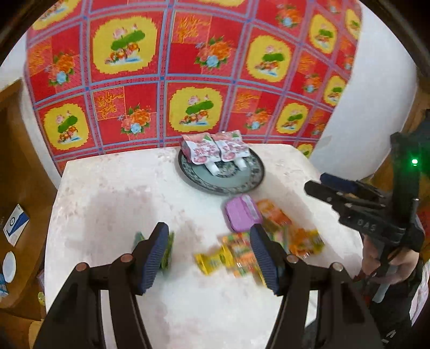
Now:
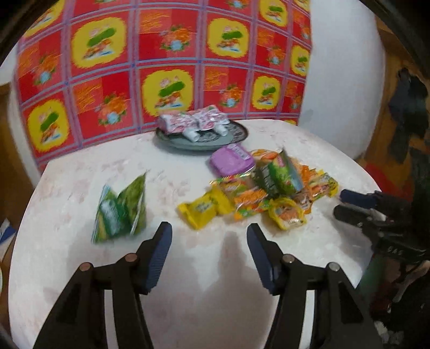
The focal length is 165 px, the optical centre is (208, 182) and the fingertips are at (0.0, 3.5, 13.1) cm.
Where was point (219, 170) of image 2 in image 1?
[230, 222]
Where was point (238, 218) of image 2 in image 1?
[237, 274]
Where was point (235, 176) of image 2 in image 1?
[243, 234]
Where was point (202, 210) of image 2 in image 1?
[213, 265]
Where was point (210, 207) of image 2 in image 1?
[219, 264]
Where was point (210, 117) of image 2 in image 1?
[232, 148]
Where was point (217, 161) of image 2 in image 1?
[230, 213]
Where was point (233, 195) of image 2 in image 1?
[236, 256]
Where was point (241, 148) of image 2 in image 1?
[253, 205]
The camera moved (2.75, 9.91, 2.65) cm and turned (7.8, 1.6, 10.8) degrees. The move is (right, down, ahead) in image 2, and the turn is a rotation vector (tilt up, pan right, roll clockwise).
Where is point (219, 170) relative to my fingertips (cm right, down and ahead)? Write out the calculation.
Same point in image 1: (230, 222)
Lens distortion: small
Corrected for the turn = (230, 222) rotated by (-7.8, -1.6, -10.8) degrees = (236, 242)
Shift in y = 242 − 170 = 72 px
Pixels from centre = 242 − 182 = 60 px
Depth = (focal length × move down − pixels from centre × move ahead) ÷ shift = (165 × 9.91 − 60 × 2.65) ÷ 72 = (1635.15 − 159) ÷ 72 = 1476.15 ÷ 72 = 20.5 cm
Right of the camera = (x − centre x) × depth ÷ focal length = (219 − 208) × 20.5 ÷ 165 = 1.4 cm
Down from the camera = (y − centre y) × depth ÷ focal length = (170 − 182) × 20.5 ÷ 165 = -1.5 cm
From the fingertips = (right, down, depth) − fingertips = (1.4, -1.5, 20.5) − (0.0, 3.5, 13.1) = (1.4, -5.0, 7.4) cm
Between the fingers? no
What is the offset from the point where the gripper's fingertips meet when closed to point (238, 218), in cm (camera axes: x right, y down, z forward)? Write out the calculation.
Same point in image 1: (237, 274)
Lens distortion: too large to triangulate
Depth ≈ 14.3 cm
Right of the camera = (x − centre x) × depth ÷ focal length = (238 − 208) × 14.3 ÷ 165 = 2.6 cm
Down from the camera = (y − centre y) × depth ÷ focal length = (218 − 182) × 14.3 ÷ 165 = 3.1 cm
From the fingertips = (right, down, depth) − fingertips = (2.6, 3.1, 14.3) − (0.0, 3.5, 13.1) = (2.6, -0.4, 1.2) cm
Between the fingers? maybe
